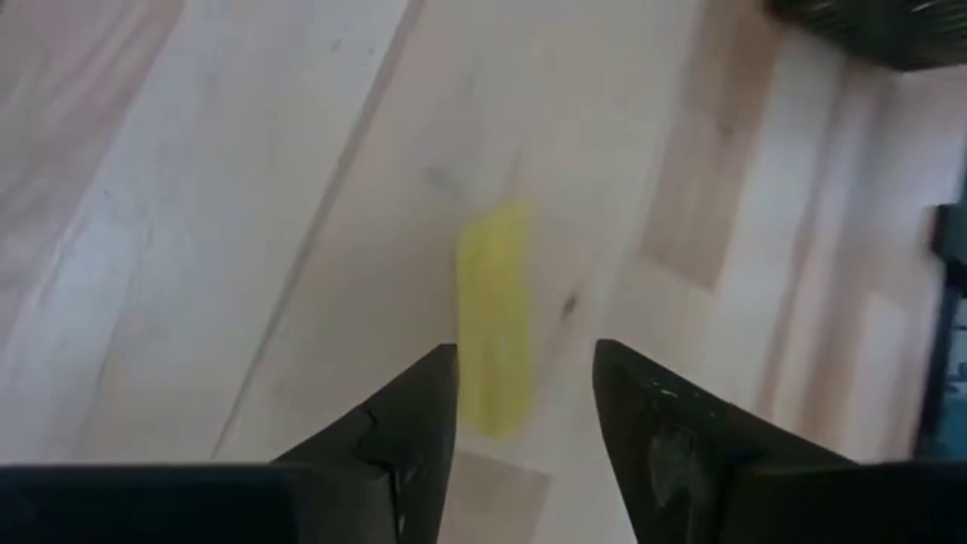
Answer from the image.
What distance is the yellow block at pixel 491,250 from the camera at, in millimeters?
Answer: 145 mm
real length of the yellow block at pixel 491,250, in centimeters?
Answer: 6.6 cm
